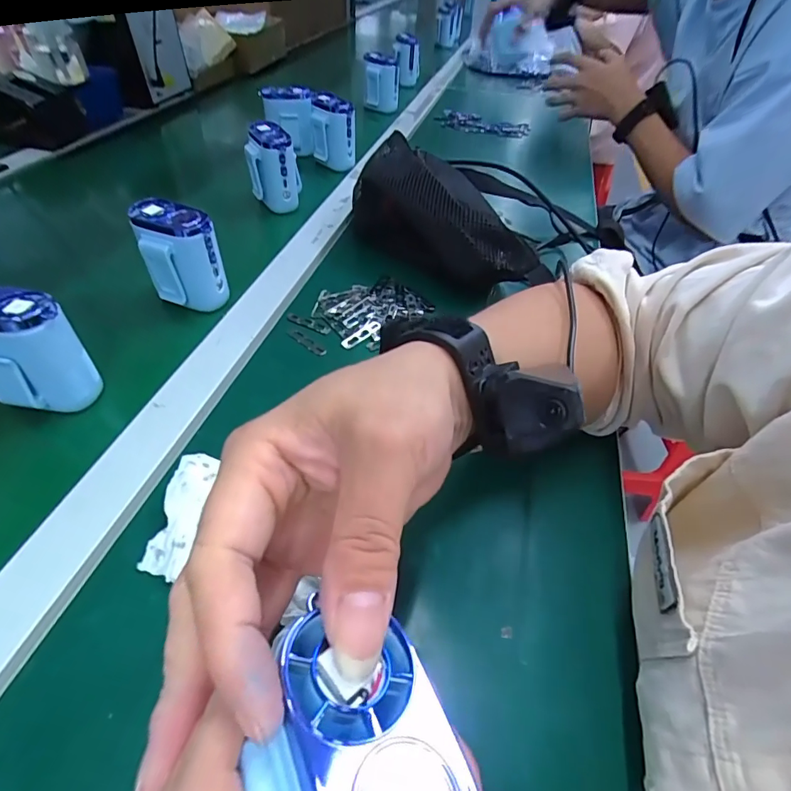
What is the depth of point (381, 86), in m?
0.84
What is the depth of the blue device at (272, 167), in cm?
54.9
